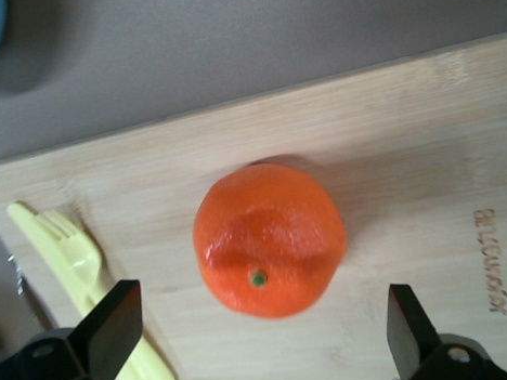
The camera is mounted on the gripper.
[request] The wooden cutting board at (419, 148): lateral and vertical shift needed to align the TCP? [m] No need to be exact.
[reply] right by 0.08m and up by 0.06m
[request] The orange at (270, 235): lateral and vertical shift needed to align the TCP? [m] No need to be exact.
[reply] right by 0.00m and up by 0.02m
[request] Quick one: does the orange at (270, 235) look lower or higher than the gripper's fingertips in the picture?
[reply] higher
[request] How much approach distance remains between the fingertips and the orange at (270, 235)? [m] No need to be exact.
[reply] 0.02m
